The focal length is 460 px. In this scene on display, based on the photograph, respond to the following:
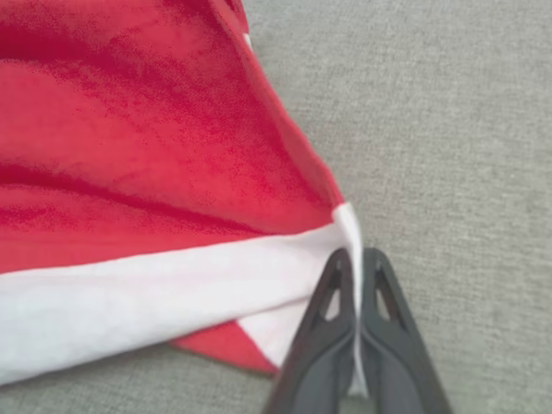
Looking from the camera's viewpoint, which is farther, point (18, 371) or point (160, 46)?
point (160, 46)

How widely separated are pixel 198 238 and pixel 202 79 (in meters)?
0.048

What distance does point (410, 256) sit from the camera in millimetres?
116

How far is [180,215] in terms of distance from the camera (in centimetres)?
13.3

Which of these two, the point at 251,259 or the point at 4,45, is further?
the point at 4,45

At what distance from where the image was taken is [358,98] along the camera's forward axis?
16.4 cm

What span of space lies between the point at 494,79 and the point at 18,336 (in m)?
0.166

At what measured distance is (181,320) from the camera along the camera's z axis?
11.4 cm

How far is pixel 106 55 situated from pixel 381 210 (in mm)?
94

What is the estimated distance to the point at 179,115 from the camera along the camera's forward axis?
0.473 feet

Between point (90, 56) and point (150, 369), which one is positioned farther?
point (90, 56)

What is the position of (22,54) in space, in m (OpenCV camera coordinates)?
(-0.077, -0.047, 0.157)

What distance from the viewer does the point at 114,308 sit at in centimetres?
11.8

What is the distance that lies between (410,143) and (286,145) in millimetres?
41

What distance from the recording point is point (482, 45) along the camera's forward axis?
173 mm

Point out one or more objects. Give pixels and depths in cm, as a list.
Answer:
- cloth (50, 150): 14.4 cm

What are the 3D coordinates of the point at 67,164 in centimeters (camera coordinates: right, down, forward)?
(-5.8, -1.2, 14.1)

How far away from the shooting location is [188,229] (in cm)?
13.2
